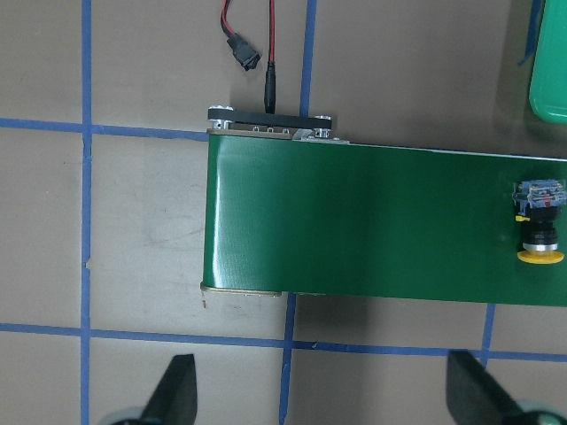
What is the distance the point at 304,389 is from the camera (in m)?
0.501

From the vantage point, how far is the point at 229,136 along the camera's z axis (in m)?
0.387

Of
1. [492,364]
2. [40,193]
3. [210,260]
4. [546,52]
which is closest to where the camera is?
[210,260]

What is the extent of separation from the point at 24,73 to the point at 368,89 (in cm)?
37.6

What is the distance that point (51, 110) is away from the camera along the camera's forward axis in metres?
0.450

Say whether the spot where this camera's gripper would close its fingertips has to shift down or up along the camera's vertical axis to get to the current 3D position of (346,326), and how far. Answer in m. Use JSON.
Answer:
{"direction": "down", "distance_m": 0.077}

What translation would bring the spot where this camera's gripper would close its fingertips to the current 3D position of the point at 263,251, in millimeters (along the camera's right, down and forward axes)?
(-34, -20, 243)

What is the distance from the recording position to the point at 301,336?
492mm

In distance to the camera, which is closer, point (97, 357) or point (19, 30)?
point (19, 30)

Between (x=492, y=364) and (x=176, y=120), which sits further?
(x=492, y=364)

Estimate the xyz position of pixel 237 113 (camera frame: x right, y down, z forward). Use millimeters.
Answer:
(-45, -95, 390)

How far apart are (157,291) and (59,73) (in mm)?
264

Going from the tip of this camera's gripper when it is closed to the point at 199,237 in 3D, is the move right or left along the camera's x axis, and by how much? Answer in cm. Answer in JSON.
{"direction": "left", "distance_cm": 11.2}

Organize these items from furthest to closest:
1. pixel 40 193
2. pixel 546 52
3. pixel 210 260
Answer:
pixel 40 193, pixel 546 52, pixel 210 260

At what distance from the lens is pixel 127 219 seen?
1.536 feet

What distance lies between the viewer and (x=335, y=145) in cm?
39.1

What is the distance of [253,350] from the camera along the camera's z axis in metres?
0.493

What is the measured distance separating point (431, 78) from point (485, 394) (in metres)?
0.407

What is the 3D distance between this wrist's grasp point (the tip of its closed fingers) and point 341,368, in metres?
0.367

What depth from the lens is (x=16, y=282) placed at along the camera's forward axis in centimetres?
47.6

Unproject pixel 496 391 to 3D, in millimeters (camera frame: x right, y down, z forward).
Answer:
(59, 50, 115)

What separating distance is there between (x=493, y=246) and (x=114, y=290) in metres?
0.416

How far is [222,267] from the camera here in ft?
1.324

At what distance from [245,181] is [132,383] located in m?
0.297

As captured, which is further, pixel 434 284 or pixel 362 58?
pixel 362 58

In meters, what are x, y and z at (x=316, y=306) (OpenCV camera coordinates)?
(0.037, 0.110, 0.487)

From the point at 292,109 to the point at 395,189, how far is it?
14.6 cm
